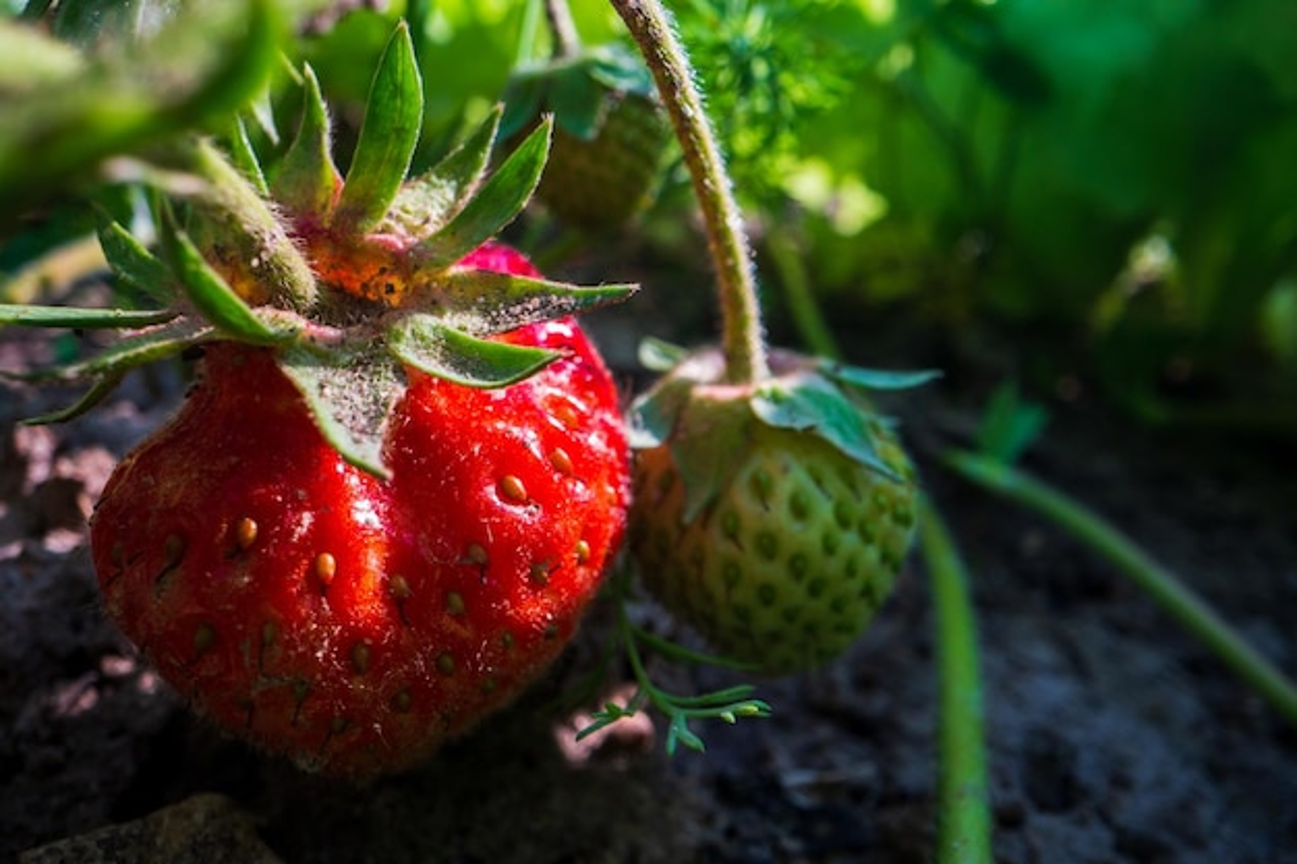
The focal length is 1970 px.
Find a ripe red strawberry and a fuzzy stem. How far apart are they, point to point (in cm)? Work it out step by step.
Ripe red strawberry: pixel (365, 554), depth ≈ 13.6 cm
Fuzzy stem: pixel (251, 226), depth ≈ 13.2 cm
Offset across the image ≈ 2.3 cm
Depth offset = 13.6 - 13.2 = 0.4 cm
Total distance = sqrt(offset across the image^2 + depth offset^2) = sqrt(2.3^2 + 0.4^2) = 2.3 cm
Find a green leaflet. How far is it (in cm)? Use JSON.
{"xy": [384, 137], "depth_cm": 13.9}
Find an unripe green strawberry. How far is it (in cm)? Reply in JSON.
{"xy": [771, 508], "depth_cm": 15.9}
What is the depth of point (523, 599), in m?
0.142
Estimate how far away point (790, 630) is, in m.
0.164
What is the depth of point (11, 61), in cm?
8.9
